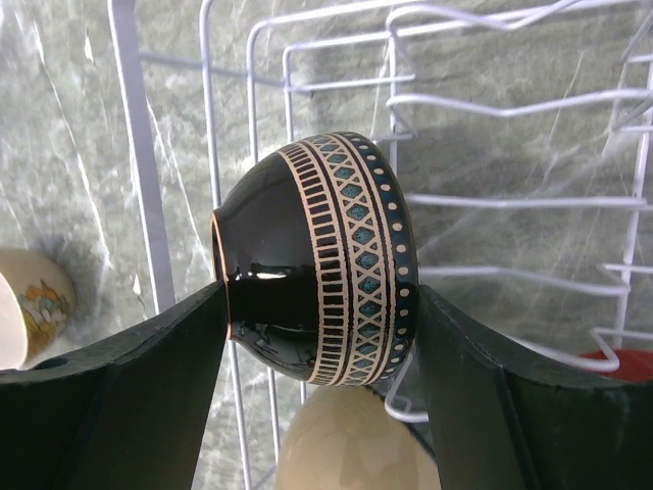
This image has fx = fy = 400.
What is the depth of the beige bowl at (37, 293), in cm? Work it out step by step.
Physical size: about 8.9 cm
Edges: (37, 253), (37, 353)
Apparent size = 353 - 253 = 100 px
Distance = focal length * physical size / apparent size = 400 * 8.9 / 100 = 35.6 cm
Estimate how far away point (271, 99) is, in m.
0.255
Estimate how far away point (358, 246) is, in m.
0.134
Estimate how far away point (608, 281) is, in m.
0.202
